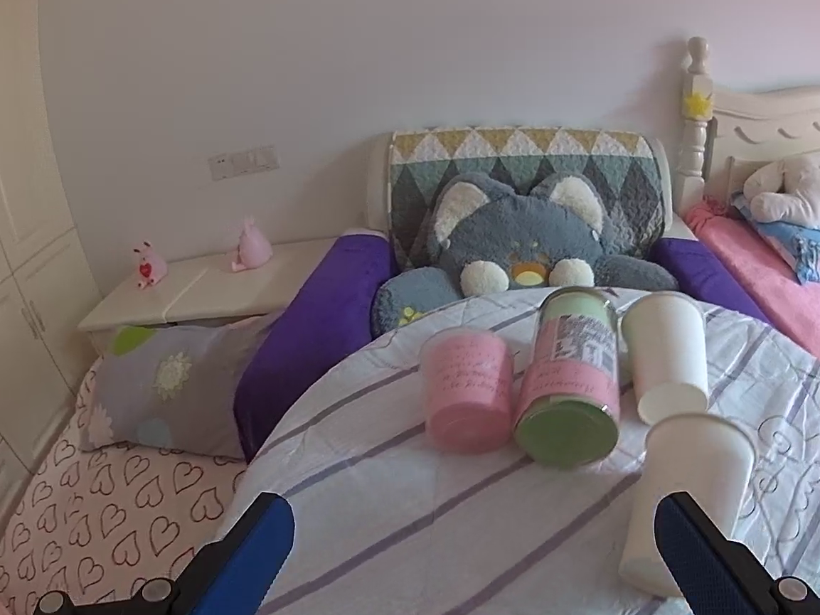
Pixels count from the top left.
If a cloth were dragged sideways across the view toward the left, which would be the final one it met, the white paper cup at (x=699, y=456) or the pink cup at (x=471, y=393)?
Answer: the pink cup
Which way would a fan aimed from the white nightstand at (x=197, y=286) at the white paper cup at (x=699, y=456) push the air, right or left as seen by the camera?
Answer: right
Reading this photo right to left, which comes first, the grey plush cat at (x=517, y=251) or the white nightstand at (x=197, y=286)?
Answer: the grey plush cat
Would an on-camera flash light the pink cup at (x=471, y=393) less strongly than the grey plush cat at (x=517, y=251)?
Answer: no
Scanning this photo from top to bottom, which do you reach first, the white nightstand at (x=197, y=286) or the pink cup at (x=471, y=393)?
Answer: the white nightstand
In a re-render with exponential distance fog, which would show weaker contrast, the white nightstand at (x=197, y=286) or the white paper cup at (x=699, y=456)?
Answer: the white nightstand
